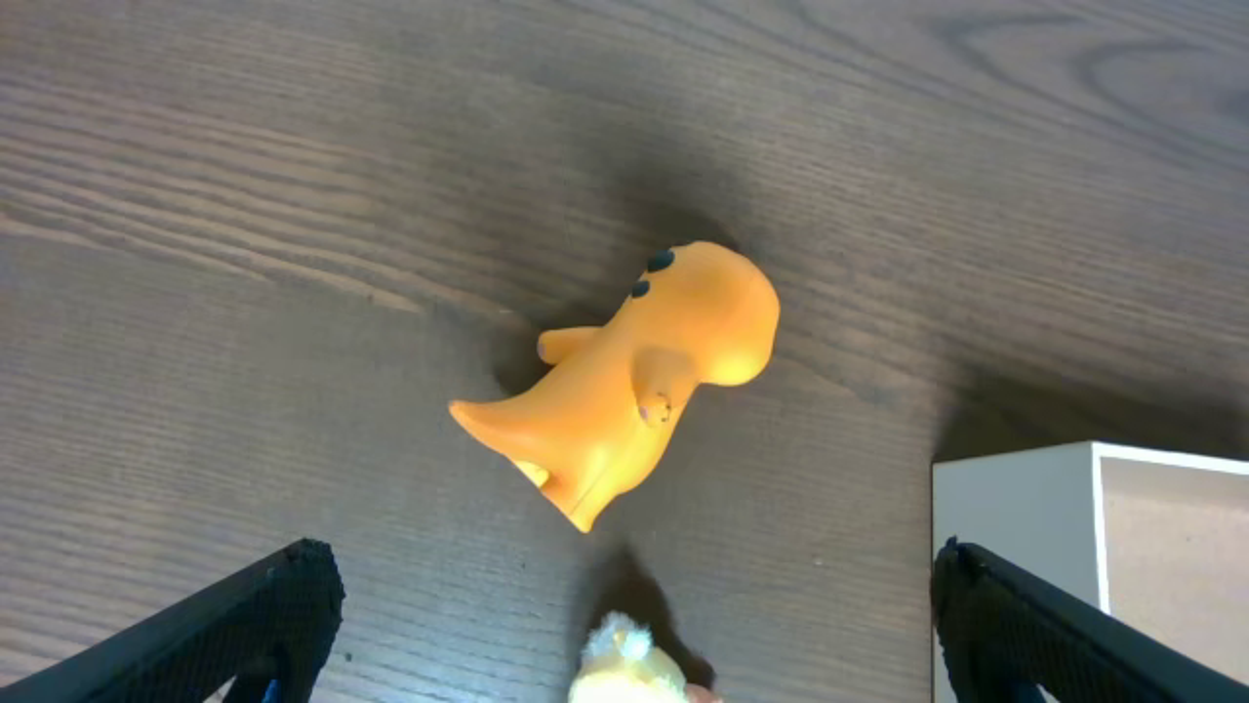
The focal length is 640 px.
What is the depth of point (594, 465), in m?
0.24
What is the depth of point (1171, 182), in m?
0.39
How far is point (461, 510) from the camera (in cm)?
28.8
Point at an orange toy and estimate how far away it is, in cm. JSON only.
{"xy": [582, 428], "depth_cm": 24.4}
